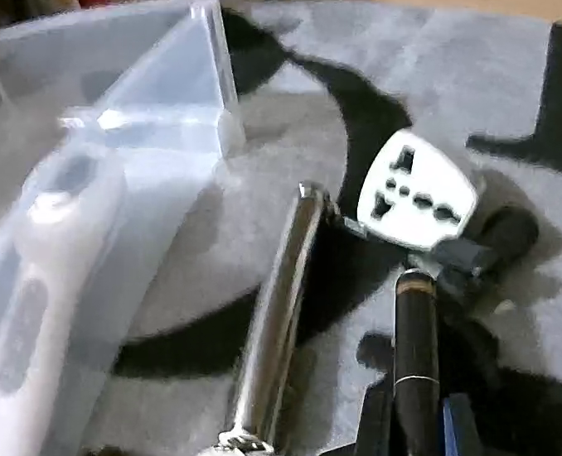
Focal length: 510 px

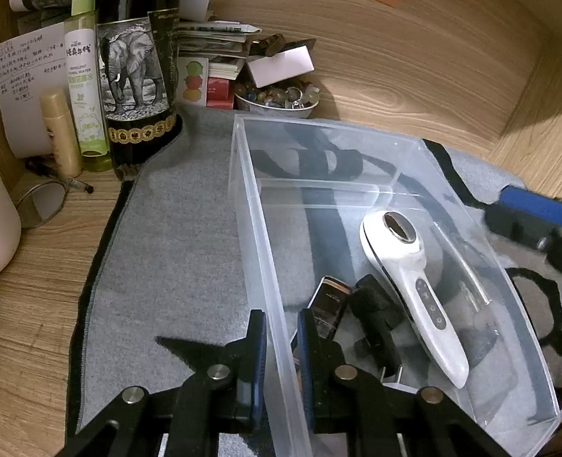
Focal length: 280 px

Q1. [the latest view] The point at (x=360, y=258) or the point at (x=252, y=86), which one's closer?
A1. the point at (x=360, y=258)

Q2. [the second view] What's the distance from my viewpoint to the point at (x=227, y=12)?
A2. 28.6 centimeters

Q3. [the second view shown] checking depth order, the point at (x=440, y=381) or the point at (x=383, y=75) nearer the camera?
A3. the point at (x=440, y=381)

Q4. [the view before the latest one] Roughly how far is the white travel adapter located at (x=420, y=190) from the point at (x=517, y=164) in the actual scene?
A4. 7.2 centimeters

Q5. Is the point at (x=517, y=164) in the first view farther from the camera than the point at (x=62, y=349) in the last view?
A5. yes

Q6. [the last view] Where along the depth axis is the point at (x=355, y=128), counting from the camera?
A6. 20.9 centimeters

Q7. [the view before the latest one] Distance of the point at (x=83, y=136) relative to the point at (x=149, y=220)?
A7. 7.4 centimeters

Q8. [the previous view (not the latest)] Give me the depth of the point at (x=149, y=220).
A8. 21.6 centimeters

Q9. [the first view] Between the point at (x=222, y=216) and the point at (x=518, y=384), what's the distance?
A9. 13.6 centimeters

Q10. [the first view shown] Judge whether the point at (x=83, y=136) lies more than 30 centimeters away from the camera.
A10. no

